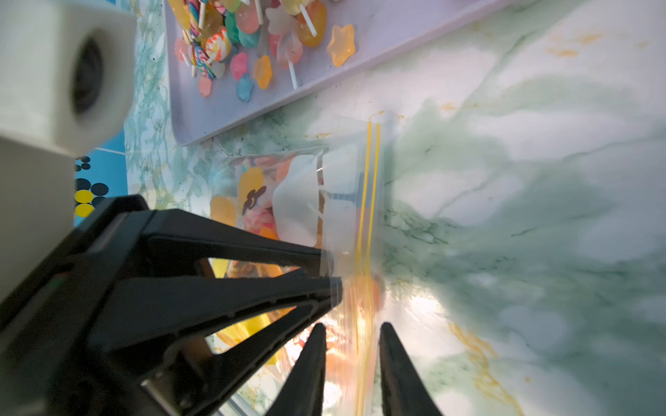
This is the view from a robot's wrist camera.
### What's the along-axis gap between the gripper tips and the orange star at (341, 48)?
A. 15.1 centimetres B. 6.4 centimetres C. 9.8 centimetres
C.

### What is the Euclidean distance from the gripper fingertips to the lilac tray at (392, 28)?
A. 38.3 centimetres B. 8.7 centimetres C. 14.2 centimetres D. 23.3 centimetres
C.

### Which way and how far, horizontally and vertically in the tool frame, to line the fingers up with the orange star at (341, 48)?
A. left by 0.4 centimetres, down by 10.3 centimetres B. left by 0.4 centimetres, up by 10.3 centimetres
B.

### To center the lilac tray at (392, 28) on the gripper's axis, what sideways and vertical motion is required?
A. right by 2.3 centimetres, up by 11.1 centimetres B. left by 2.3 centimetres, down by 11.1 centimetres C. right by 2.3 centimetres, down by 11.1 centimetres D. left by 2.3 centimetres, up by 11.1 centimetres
A.

